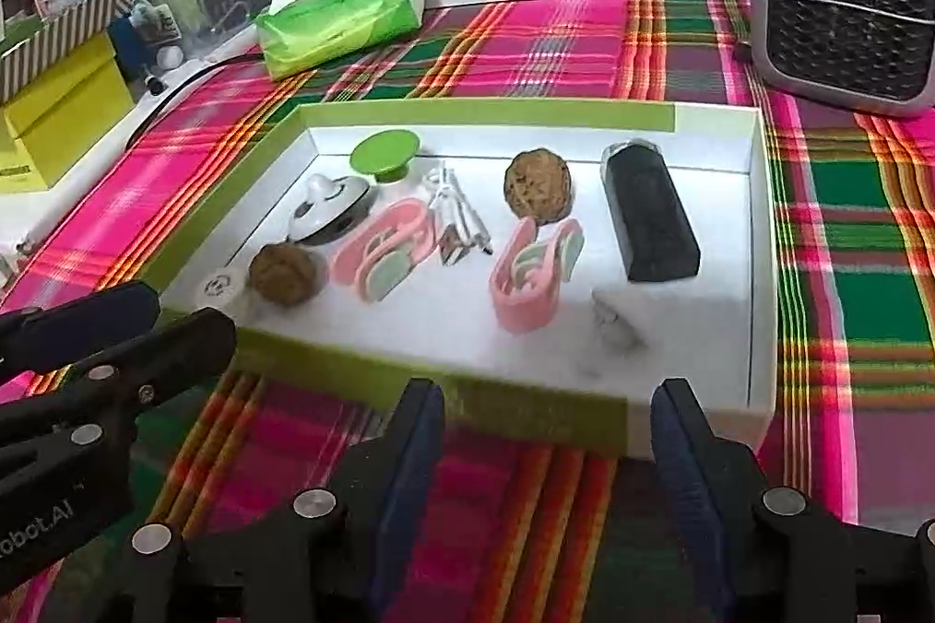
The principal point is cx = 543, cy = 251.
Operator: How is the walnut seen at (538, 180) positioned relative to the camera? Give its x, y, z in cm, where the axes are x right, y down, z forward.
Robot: (-0.2, -2.8, 22.4)
